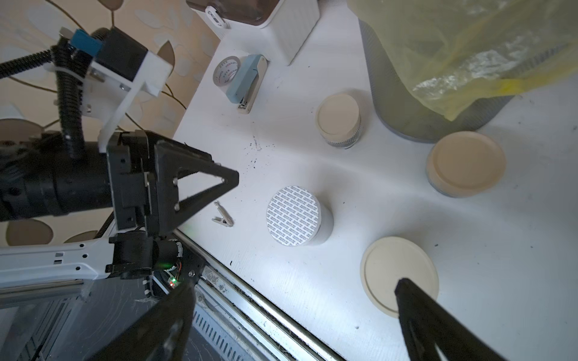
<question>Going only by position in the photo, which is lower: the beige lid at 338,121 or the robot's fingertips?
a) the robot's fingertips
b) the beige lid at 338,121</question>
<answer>a</answer>
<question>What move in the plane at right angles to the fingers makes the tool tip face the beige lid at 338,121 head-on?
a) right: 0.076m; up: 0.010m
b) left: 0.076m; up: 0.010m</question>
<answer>a</answer>
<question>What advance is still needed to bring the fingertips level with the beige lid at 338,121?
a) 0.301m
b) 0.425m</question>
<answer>a</answer>
